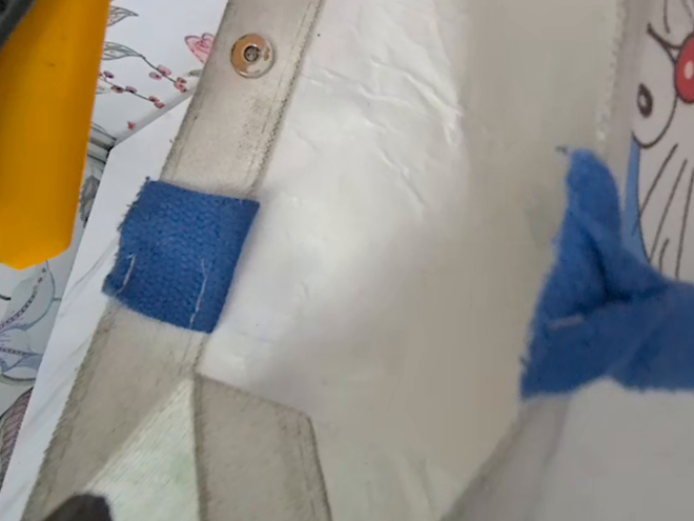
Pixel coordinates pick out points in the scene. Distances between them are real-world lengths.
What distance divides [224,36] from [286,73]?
2.4 cm

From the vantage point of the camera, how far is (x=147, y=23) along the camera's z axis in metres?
0.806

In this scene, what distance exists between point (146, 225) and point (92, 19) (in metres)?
0.076

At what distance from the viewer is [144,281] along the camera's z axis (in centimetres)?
23.1

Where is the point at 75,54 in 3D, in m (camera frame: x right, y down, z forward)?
(-0.064, -0.047, 0.176)

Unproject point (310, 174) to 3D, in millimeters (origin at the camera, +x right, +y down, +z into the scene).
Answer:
(-12, -30, 253)

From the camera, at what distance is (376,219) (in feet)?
0.826

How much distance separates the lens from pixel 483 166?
26.7cm

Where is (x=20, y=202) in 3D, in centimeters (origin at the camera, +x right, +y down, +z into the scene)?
(-8.3, -1.6, 19.9)

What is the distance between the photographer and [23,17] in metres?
0.163

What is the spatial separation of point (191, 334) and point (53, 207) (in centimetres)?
5.6

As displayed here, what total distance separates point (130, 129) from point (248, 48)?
797mm

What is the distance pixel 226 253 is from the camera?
23.6 cm

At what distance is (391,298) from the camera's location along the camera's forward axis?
9.86 inches

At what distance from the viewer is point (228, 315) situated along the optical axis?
0.241 meters

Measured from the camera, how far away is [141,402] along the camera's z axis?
0.735 feet
